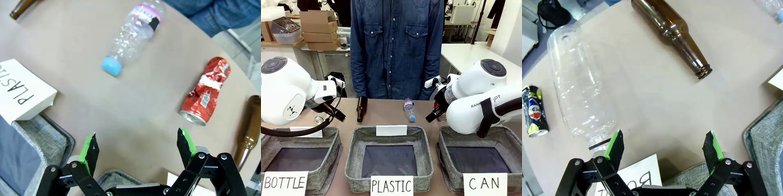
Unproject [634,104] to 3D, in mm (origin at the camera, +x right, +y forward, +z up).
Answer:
(-30, 251, -6)

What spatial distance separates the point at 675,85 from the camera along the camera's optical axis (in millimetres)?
243

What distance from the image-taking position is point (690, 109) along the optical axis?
236 mm

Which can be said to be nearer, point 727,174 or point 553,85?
point 727,174

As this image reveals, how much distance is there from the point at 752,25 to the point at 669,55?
19.5 cm

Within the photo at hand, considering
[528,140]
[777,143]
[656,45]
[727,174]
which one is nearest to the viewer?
[727,174]

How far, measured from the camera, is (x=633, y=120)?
0.249 metres

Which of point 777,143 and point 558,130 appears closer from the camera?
point 777,143

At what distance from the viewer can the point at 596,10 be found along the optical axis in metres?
1.367

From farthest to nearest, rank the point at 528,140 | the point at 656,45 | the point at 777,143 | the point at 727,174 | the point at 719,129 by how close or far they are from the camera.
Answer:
1. the point at 528,140
2. the point at 656,45
3. the point at 719,129
4. the point at 777,143
5. the point at 727,174

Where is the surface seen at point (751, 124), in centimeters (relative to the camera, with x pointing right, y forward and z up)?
(17.2, 21.6, -4.1)

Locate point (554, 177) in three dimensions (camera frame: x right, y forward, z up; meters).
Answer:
(-0.239, 0.269, -0.188)

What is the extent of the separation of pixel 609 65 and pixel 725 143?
0.818 feet

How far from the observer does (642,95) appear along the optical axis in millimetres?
250

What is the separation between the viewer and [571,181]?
0.245 feet

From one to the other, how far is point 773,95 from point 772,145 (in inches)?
5.08

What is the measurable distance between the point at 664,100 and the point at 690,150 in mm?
94

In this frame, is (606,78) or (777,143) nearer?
(777,143)

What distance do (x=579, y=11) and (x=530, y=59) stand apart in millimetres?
915

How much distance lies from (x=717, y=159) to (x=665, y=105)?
0.489 feet

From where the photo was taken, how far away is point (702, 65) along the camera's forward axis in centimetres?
20.4

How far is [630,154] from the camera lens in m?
0.245

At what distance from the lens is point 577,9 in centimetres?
140.3
